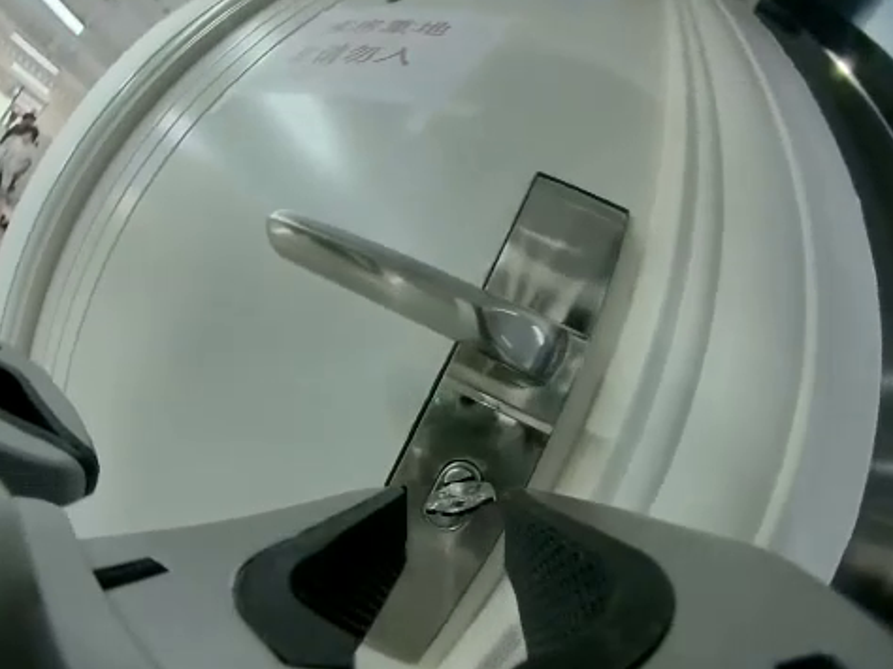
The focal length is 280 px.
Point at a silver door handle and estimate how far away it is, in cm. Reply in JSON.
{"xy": [509, 334], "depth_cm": 9.2}
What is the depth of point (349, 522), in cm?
6.7
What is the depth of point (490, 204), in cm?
17.4
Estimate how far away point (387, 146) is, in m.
0.19
